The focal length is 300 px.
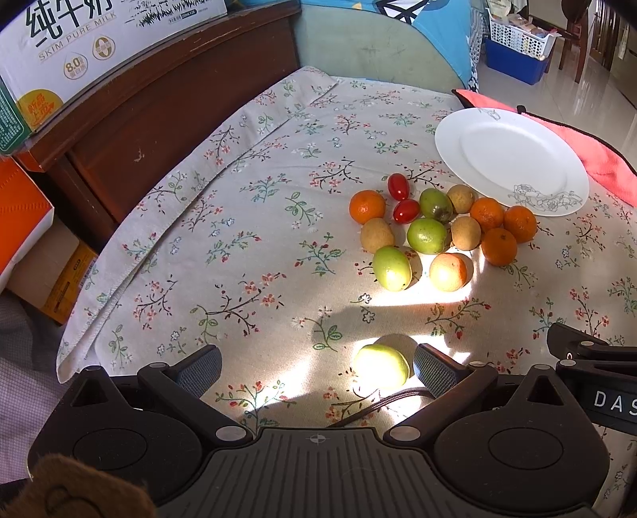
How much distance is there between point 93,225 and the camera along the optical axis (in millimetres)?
294

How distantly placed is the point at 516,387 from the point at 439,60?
503 millimetres

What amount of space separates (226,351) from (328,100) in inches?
16.24

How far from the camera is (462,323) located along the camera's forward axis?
0.196m

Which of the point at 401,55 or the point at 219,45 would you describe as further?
the point at 401,55

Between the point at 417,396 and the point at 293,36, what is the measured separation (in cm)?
59.0

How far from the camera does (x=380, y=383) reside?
18.0 cm

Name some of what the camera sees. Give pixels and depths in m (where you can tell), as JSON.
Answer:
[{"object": "empty white plate", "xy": [513, 159], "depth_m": 0.279}, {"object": "wooden headboard", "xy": [167, 99], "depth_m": 0.262}, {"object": "milk carton", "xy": [80, 48]}]

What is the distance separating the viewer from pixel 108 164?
0.232 meters

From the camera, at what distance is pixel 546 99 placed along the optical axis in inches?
40.07

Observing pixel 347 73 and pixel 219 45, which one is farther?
pixel 347 73

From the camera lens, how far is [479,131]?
0.310 metres

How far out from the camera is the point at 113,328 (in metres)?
0.237

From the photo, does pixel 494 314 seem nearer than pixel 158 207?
Yes

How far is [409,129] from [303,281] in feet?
0.845

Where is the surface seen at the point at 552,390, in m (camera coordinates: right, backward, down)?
(0.077, -0.070, 0.038)

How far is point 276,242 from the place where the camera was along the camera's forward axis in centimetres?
26.3

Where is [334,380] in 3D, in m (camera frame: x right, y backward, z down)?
(0.010, -0.191, 0.070)
